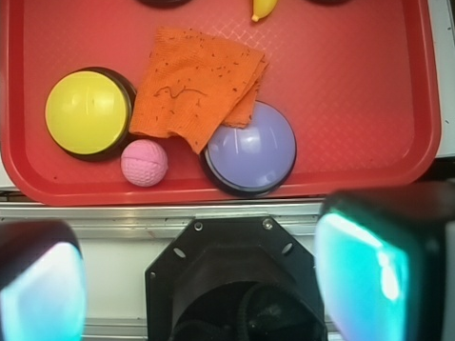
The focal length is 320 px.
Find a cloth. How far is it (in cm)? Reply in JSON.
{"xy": [193, 90], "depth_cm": 25.2}
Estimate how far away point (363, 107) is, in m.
0.299
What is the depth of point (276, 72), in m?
0.299
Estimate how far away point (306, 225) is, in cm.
28.6
